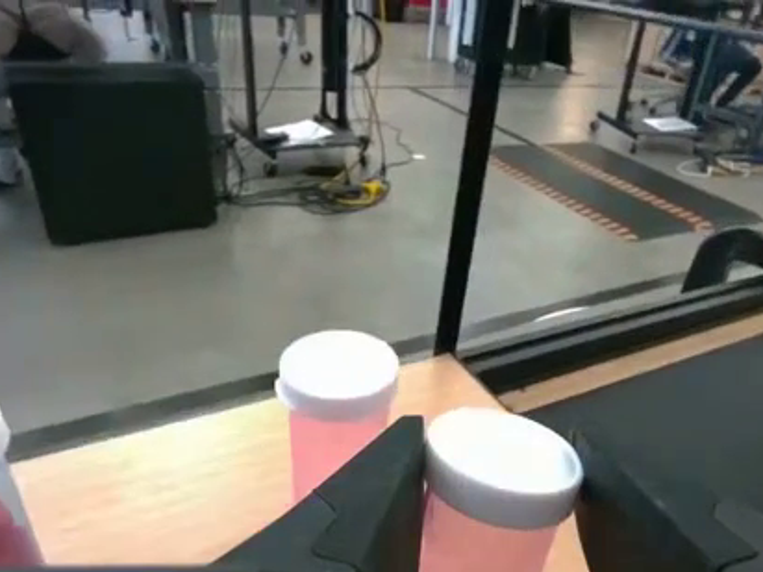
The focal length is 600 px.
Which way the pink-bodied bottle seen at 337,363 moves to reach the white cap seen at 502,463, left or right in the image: right.
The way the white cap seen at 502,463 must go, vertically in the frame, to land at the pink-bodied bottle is up.
